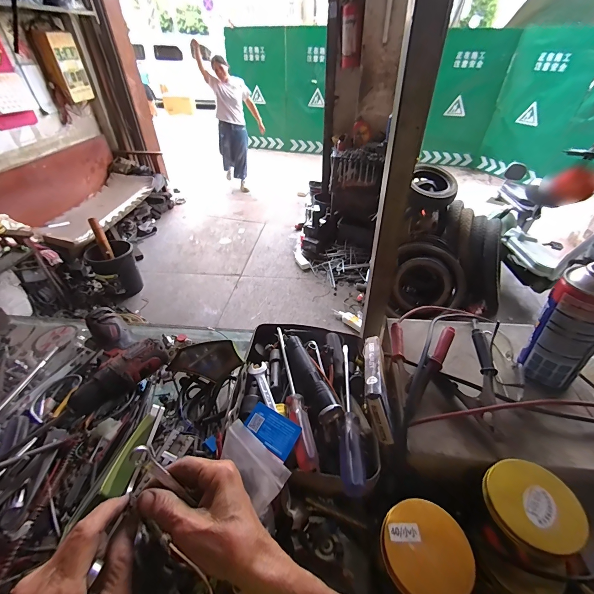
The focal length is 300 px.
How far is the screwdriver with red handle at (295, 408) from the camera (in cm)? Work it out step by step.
Opposite edges: (280, 328), (309, 472)
Real span across the line of sight ≈ 20.7 cm
Span in the image = √((309 - 280)² + (472 - 328)²) = 147 px
Depth = focal length · real span / span in the image = 300 · 20.7 / 147 = 42.2 cm
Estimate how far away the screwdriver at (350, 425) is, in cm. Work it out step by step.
Opposite edges: (342, 346), (359, 496)
Real span across the line of sight ≈ 20.8 cm
Span in the image = √((359 - 342)² + (496 - 346)²) = 151 px
Depth = focal length · real span / span in the image = 300 · 20.8 / 151 = 41.3 cm
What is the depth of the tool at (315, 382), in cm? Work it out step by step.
Opposite edges: (284, 338), (336, 418)
Real span across the line of sight ≈ 13.7 cm
Span in the image = √((336 - 284)² + (418 - 338)²) = 95 px
Depth = focal length · real span / span in the image = 300 · 13.7 / 95 = 43.3 cm
